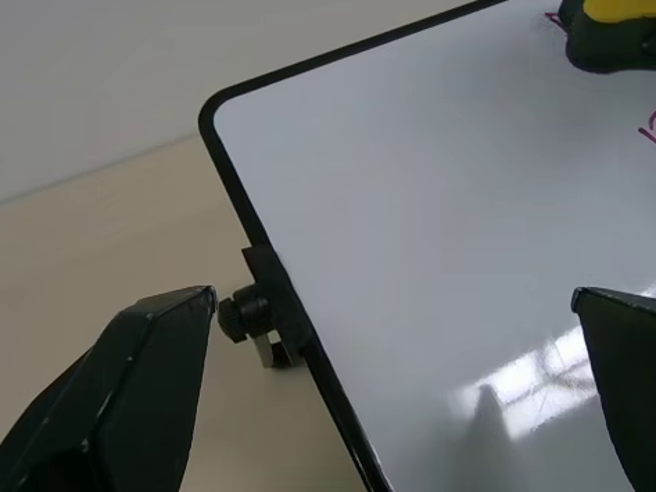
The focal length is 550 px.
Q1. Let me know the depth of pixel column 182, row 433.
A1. About 86 mm.

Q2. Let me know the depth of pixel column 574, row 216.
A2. About 159 mm.

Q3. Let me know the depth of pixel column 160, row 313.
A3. About 80 mm.

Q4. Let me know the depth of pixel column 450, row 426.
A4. About 136 mm.

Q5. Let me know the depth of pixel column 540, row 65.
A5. About 185 mm.

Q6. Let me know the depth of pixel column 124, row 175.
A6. About 403 mm.

